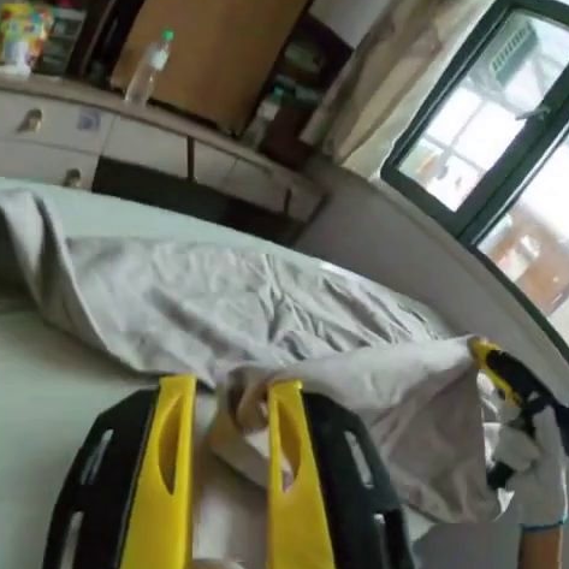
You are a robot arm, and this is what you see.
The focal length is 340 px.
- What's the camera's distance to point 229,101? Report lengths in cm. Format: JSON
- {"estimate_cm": 118.8}
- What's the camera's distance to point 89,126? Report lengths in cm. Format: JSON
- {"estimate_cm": 84.1}
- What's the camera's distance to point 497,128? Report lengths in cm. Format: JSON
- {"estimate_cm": 130.1}
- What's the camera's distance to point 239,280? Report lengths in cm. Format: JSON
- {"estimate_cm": 34.9}
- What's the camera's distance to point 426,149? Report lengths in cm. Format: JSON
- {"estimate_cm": 157.1}
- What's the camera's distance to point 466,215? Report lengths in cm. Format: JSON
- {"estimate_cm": 133.1}
